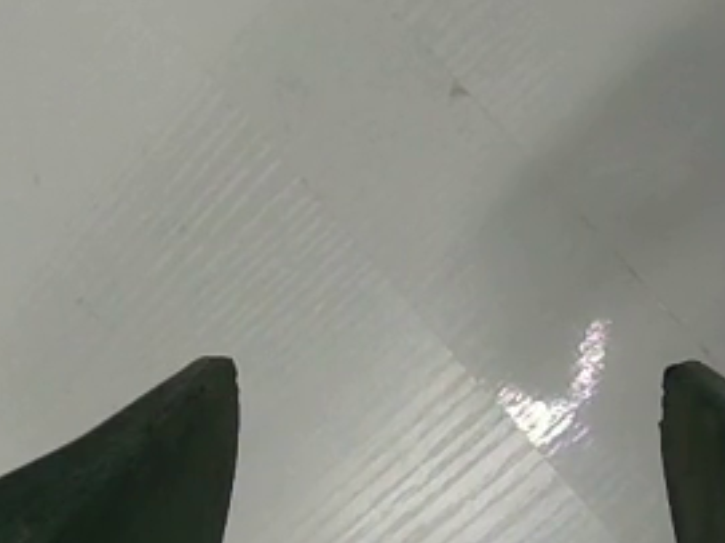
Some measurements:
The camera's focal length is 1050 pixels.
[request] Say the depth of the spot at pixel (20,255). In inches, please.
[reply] 12.1
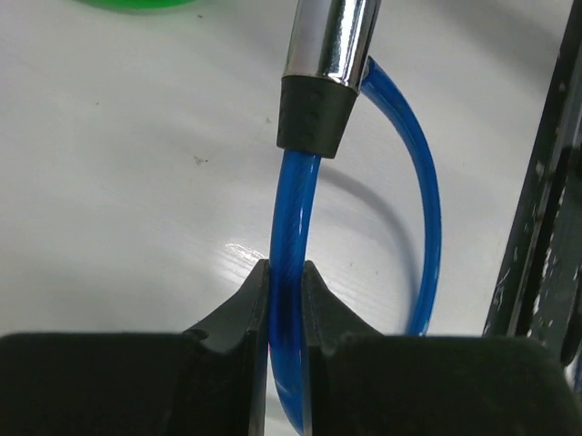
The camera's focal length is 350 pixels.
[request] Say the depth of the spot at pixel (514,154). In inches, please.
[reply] 13.2
